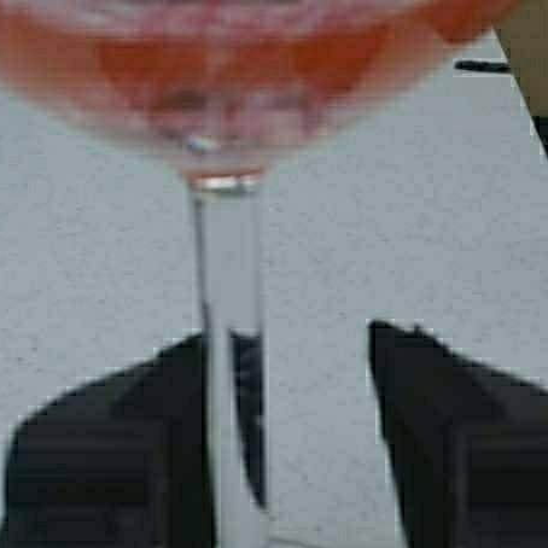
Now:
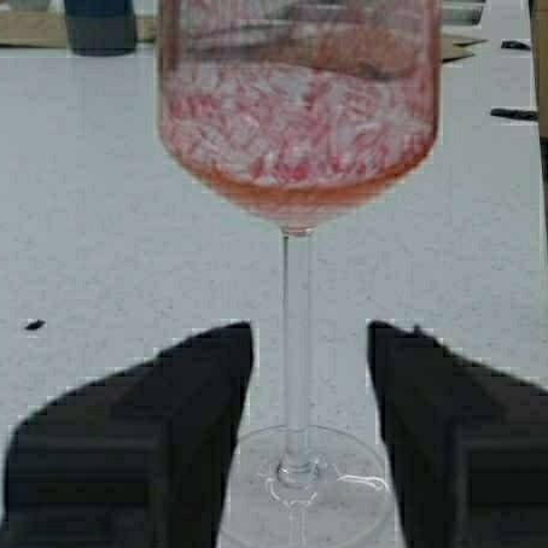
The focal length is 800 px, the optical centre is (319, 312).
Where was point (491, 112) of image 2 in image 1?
[457, 65]
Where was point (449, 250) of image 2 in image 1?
[444, 238]
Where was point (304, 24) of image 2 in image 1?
out of view
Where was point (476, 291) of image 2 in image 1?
[495, 297]
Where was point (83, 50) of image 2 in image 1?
out of view
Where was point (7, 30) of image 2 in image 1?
out of view
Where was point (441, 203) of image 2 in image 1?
[419, 174]
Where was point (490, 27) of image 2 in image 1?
out of view
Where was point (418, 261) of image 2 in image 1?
[403, 255]
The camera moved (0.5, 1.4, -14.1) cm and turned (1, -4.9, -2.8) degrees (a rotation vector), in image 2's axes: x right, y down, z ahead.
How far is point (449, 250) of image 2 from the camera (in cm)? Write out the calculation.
In image 1: (444, 238)
Lens distortion: small
Without the rotation = (444, 238) rotated by (-1, 4.9, 2.8) degrees = (518, 259)
Shift in x = 518 - 449 = 69 px
Pixels from centre = 518 - 319 = 199 px
Depth = (focal length · move right - pixels from centre · move ahead) / shift = (800 · 0.5 - 199 · (-14.1)) / 69 = (400 - (-2805.9)) / 69 = 3205.9 / 69 = 46.5 cm
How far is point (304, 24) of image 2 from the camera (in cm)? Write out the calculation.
In image 1: out of view, so can't triangulate
Depth by eye ≈ 18.7 cm
